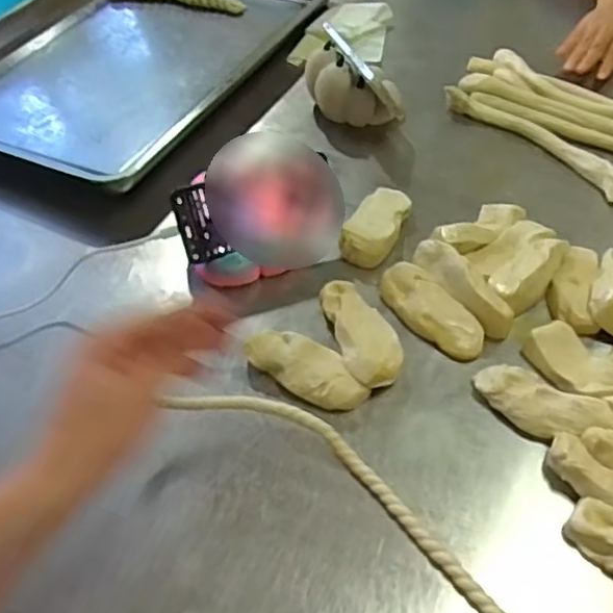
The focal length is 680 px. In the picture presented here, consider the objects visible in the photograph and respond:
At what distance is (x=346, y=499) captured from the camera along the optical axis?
539mm

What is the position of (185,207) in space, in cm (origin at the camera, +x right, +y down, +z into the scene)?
(-11.9, -9.8, 67.1)

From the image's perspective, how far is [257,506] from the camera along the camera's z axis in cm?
54.0

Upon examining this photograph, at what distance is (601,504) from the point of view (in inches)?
20.14

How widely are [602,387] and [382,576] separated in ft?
0.822

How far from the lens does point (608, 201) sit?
0.774 meters

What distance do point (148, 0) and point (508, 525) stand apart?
1.021 metres

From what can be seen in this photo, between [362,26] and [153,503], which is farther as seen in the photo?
[362,26]

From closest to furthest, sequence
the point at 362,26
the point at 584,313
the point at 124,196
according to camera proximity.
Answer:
the point at 584,313, the point at 124,196, the point at 362,26

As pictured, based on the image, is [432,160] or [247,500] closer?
[247,500]

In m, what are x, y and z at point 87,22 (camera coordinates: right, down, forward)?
(-0.363, -0.472, 1.129)

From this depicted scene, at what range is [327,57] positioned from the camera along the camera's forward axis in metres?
0.867

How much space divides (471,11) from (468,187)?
5.035 feet

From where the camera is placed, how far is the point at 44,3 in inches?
44.61

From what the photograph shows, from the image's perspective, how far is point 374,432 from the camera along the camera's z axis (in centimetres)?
58.2

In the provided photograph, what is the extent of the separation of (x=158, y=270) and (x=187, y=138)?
194mm

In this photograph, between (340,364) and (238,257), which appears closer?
(340,364)

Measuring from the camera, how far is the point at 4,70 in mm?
1028

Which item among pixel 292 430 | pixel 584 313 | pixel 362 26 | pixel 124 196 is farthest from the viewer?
pixel 362 26

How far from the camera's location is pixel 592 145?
2.751ft

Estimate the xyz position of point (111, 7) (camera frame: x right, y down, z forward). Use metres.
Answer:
(-0.327, -0.502, 1.140)

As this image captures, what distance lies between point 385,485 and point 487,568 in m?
0.096

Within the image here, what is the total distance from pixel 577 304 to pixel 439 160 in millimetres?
271
